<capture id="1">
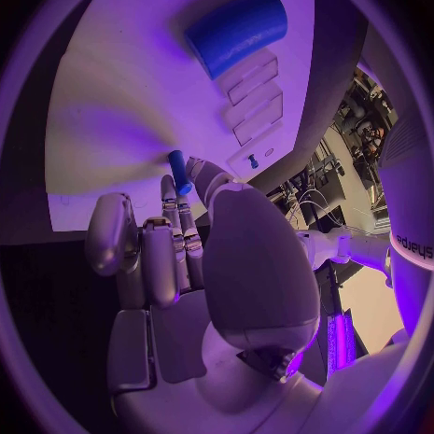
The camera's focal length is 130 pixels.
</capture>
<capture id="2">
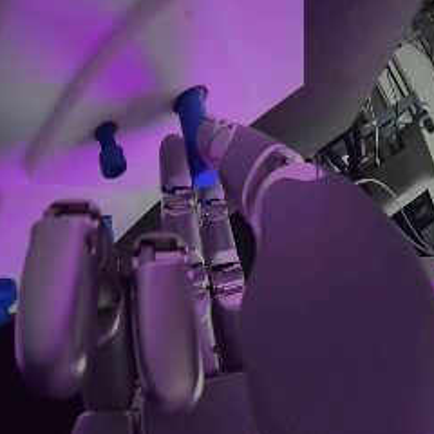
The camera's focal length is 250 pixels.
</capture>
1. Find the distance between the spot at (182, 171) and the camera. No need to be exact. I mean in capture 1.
Looks like 5 in.
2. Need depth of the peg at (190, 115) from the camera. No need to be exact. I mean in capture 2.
Approximately 5 in.
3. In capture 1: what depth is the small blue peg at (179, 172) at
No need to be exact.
That's 5 in.
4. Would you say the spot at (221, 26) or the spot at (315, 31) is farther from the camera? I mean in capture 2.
The spot at (315, 31), by depth.
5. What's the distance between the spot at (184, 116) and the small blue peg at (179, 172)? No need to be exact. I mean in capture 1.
approx 2 in
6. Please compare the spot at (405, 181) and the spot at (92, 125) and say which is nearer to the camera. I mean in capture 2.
Looks like the spot at (92, 125).
